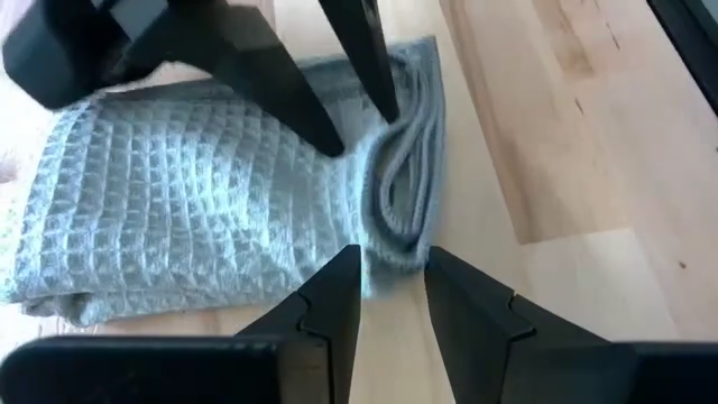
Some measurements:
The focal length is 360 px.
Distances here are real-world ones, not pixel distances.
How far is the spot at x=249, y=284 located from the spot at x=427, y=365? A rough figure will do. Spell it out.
Three inches
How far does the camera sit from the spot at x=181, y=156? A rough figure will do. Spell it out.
Six inches
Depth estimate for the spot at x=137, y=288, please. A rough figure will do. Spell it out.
Six inches
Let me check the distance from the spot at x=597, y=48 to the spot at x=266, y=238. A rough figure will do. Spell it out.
Seven inches
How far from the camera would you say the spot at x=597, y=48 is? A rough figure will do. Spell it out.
Seven inches
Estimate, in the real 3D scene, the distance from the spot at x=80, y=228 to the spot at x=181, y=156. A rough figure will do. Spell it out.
Two inches
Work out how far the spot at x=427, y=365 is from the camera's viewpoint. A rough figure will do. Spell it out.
Five inches
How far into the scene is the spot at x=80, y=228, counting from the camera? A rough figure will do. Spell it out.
Five inches
